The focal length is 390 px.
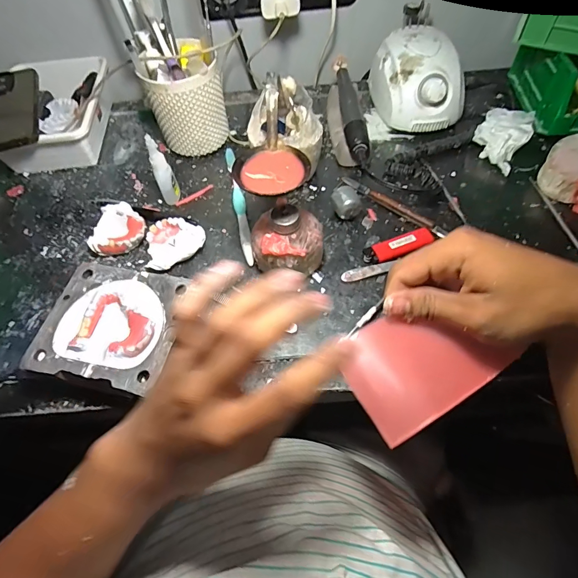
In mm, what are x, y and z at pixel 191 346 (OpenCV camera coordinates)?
(-56, 33, 224)

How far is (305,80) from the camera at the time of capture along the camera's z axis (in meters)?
0.61

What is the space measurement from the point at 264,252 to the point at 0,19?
1.822ft

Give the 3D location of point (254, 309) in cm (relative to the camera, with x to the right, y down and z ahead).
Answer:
(-1.9, 1.1, 21.2)

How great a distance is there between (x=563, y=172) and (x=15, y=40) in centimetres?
77.9

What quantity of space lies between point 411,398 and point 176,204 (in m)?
0.36

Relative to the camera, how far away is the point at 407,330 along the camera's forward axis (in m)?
0.28

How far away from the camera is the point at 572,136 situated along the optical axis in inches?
17.95

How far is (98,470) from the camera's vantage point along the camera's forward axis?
256 millimetres

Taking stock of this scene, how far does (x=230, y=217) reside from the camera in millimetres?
467

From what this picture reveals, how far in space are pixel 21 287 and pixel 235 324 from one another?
13.59 inches

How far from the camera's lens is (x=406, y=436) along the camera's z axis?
25.3cm

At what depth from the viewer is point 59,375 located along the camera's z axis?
1.098 ft

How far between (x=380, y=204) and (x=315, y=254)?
12.6 cm

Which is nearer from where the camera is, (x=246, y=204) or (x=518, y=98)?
(x=246, y=204)

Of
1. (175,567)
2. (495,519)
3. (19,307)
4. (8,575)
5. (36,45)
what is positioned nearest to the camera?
(8,575)

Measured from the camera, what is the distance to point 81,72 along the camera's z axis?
57.1 cm

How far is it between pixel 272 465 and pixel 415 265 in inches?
8.81

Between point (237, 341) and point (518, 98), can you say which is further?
point (518, 98)

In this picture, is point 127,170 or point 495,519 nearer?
point 127,170

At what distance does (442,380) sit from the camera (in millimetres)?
264

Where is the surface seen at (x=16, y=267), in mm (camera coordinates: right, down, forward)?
(-312, -25, 443)

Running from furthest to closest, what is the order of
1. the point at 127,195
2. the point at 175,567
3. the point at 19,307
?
the point at 127,195, the point at 19,307, the point at 175,567
